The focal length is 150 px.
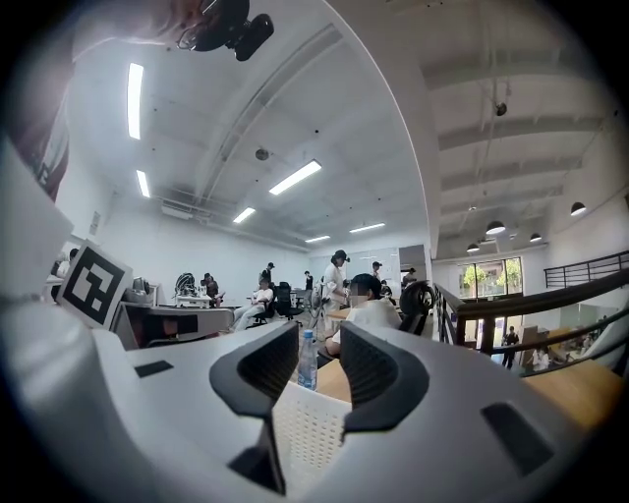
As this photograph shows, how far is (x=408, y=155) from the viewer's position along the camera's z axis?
8.320 feet

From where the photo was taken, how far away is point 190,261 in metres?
3.824

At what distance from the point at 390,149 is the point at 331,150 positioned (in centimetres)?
118.4

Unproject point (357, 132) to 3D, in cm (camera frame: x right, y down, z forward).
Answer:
(66.3, -206.0, 218.6)

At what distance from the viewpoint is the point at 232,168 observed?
2.962 meters

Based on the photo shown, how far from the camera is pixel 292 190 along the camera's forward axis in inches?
157.27

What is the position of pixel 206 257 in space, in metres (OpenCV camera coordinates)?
(-3.738, 0.292, 4.259)

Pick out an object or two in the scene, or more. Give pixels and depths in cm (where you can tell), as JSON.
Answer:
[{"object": "basket wall", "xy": [305, 427]}, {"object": "bottle", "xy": [308, 359], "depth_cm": 41.6}]

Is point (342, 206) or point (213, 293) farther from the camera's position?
point (342, 206)

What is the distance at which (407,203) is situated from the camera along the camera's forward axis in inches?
172.08

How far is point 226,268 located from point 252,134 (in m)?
4.272

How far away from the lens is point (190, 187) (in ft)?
10.675

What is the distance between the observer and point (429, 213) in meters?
1.933

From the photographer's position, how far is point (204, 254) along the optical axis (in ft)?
13.904

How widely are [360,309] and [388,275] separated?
464.0 centimetres

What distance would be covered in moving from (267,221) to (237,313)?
13.100ft

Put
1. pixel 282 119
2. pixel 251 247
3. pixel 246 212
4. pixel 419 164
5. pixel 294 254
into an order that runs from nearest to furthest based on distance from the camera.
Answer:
pixel 419 164
pixel 282 119
pixel 246 212
pixel 251 247
pixel 294 254

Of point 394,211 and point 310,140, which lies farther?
point 394,211
